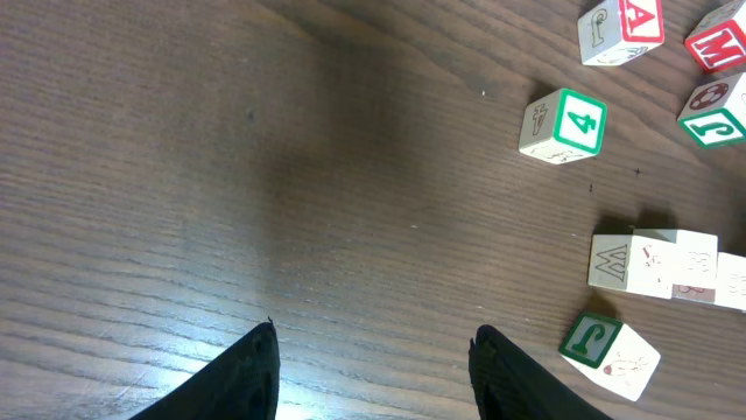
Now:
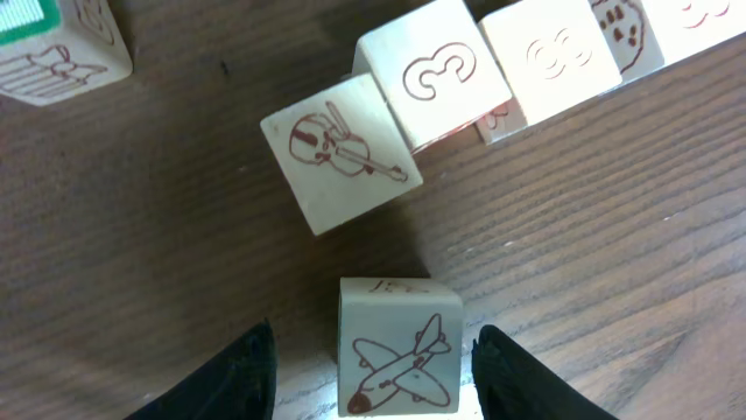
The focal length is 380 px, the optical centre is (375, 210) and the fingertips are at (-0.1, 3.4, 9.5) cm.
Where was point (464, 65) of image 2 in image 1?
[706, 265]
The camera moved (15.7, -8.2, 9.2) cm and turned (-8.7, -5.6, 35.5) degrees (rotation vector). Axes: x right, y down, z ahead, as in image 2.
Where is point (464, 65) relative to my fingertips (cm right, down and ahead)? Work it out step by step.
Match in image 1: (706, 265)
Lens distortion: small
With the camera's turn undone = (706, 265) rotated by (8.7, 5.6, -35.5) degrees = (735, -28)
Shift in x = 735 − 464 = 271 px
Pixels from centre = 735 − 375 = 360 px
Depth = (focal length × move right − pixels from centre × move ahead) / shift = (380 × 15.7 − 360 × 9.2) / 271 = (5966 − 3312) / 271 = 2654 / 271 = 9.8 cm
Right of the camera = (x − centre x) × depth / focal length = (464 − 375) × 9.8 / 380 = 2.3 cm
Down from the camera = (y − centre y) × depth / focal length = (65 − 210) × 9.8 / 380 = -3.7 cm
Offset = (right, down, depth) − fingertips = (2.3, -3.7, 9.8) − (-0.1, 3.4, 9.5) = (2.4, -7.1, 0.3) cm
Between the fingers? no
